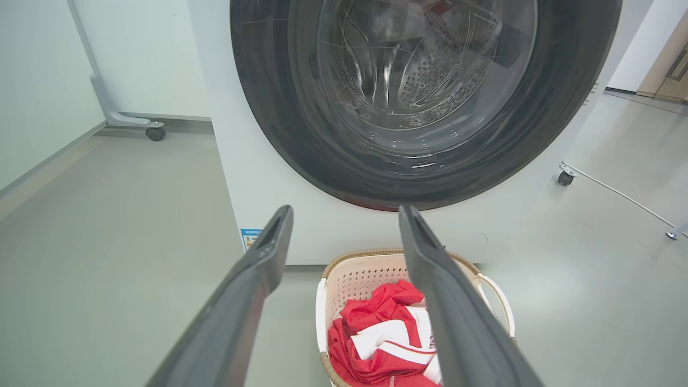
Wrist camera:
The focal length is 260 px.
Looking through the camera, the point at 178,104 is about 1027 millimetres away.
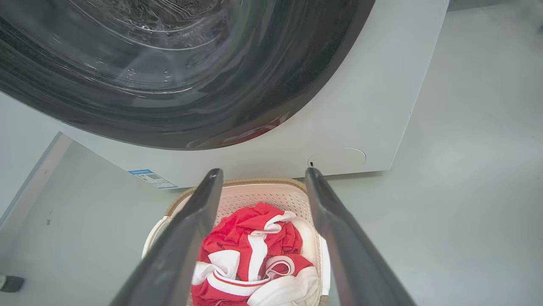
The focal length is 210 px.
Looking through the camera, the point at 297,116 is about 327 millimetres away.
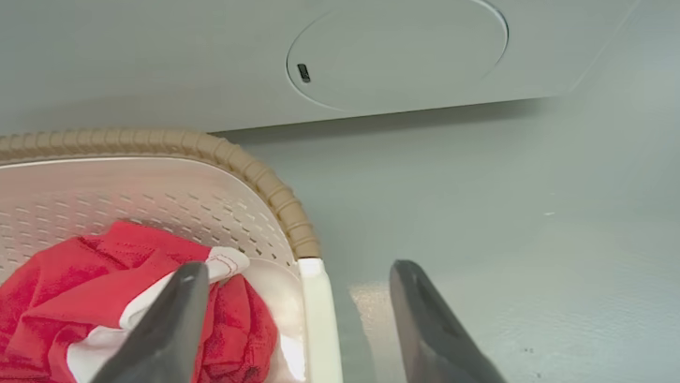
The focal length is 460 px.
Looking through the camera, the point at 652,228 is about 284 millimetres away.
